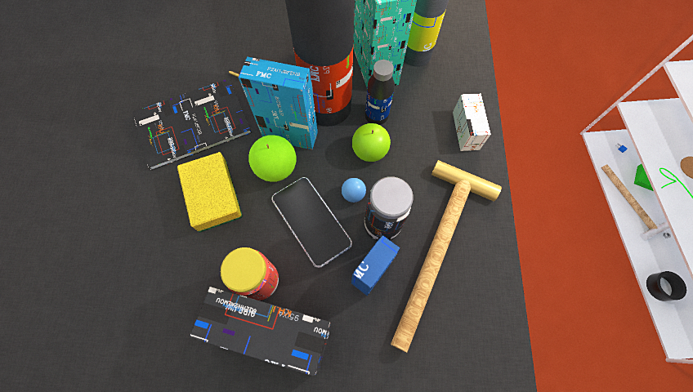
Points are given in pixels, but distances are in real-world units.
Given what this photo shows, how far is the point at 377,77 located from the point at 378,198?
0.667ft

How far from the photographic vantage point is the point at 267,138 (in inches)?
22.40

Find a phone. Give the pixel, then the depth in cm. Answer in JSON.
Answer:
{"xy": [311, 222], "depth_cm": 57.9}

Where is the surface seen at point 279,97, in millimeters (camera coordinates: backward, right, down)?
(-511, -95, -139)

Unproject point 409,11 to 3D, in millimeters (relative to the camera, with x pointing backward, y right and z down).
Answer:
(-531, 93, -272)

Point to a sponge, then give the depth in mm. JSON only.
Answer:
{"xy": [208, 192], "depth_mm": 569}

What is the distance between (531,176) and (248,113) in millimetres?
1209

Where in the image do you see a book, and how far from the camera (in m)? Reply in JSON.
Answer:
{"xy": [190, 123], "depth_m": 0.642}

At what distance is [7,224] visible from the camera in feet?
1.91

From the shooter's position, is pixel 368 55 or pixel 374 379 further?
pixel 368 55

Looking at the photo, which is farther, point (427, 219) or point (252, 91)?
point (427, 219)

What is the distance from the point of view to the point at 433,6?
0.58 meters

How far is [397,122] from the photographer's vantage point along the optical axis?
0.66 meters

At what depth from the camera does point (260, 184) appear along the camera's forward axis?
612mm

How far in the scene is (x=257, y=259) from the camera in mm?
464

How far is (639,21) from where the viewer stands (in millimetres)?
1752

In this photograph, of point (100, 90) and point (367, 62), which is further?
point (100, 90)

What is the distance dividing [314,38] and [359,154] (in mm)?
198

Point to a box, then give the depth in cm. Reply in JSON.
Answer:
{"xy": [262, 331], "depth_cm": 44.3}

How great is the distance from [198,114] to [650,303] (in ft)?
5.08

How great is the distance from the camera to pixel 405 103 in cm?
67.4
